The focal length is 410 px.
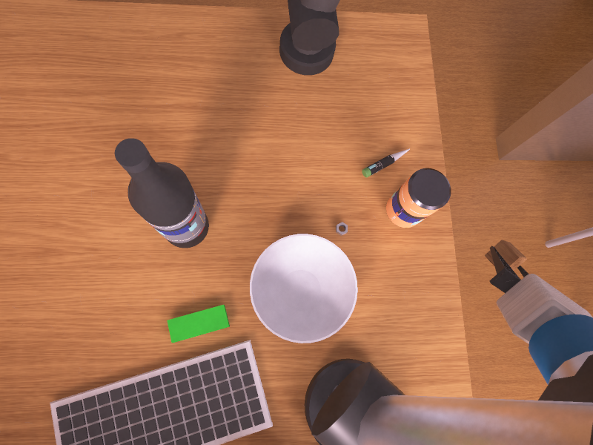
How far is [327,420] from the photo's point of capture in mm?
459

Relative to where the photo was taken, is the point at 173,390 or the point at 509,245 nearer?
the point at 509,245

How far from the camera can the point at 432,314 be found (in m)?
0.688

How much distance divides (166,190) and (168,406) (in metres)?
0.337

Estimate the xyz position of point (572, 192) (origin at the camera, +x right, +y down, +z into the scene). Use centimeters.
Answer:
(122.0, -13.3, 181.5)

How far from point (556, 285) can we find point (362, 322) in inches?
55.74

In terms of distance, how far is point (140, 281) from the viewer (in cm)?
66.4

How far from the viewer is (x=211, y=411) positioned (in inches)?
23.98

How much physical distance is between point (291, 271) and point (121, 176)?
33.3cm

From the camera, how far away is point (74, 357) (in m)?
0.628

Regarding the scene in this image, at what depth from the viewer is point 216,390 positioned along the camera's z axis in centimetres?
61.7

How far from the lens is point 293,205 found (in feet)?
2.349

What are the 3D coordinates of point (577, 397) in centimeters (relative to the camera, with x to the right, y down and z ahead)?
(22.0, 13.7, 32.2)

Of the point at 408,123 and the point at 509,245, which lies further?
the point at 408,123

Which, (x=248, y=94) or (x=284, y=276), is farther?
(x=248, y=94)

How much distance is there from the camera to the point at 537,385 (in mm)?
1597

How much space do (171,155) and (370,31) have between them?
46.2cm
